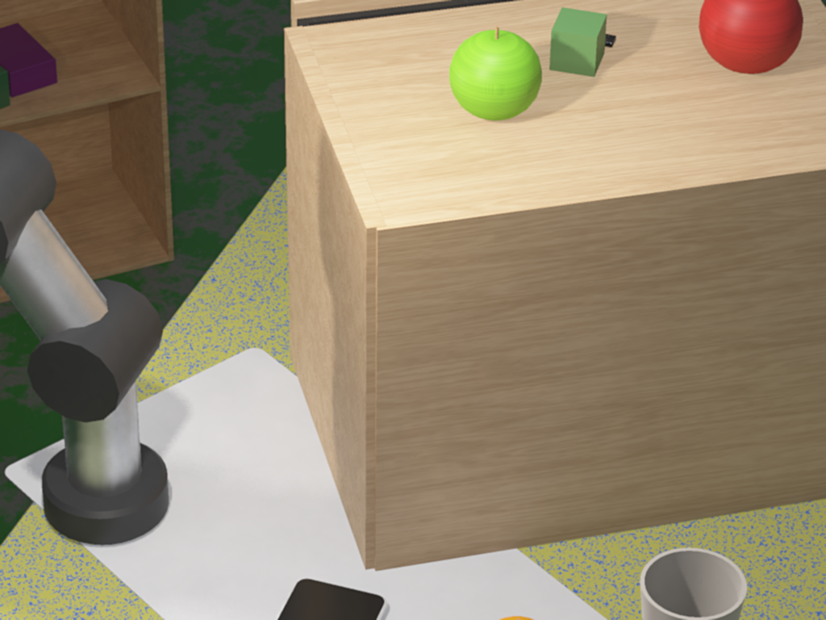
### More than 3 meters between the camera and the cube at (577, 42)?
No

### How far from the camera would you say pixel (661, 51) is? Round it. Tell me briefly.
About 2.2 meters from the camera.

### Estimate the camera's range to pixel (656, 64). Round it. Answer in a sentence.
That's 2.2 meters.

### Let me check the distance from pixel (648, 428) to the cube at (577, 42). Round it. Tell me briefly.
Best guess: 0.3 meters.

### What's the as-the-crow-flies distance from pixel (577, 262) to pixel (671, 527)? Round it. Tell me briefly.
0.3 meters or so.

### How far away does pixel (787, 104) sit from the point where this was shot? Round it. Tell me briefly.
2.2 meters.

### Distance of pixel (722, 468) from the lens? Round it. Tell me briefly.
2.3 meters, roughly.

### Camera distance of pixel (648, 428)? Round it. Tell me briefly.
Close to 2.2 meters.

